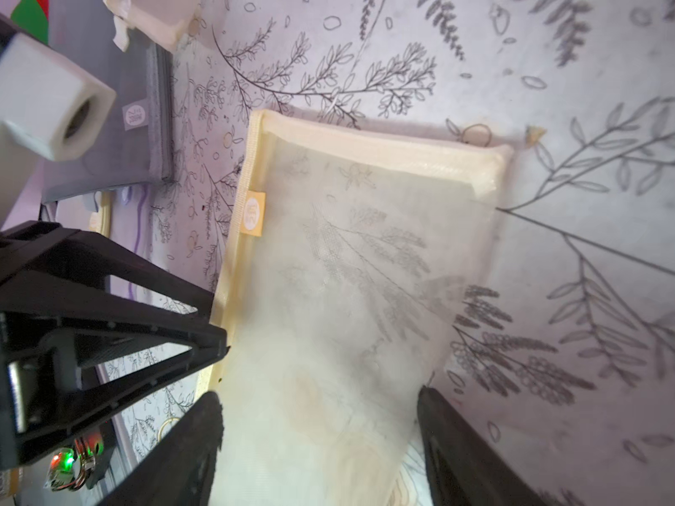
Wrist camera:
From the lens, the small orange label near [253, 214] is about 5.8 in away.
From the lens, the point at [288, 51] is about 5.5 in away.
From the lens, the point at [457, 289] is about 3.8 in away.
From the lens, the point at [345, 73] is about 4.8 in away.
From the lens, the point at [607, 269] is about 3.1 in away.
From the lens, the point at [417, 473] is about 4.1 in away.
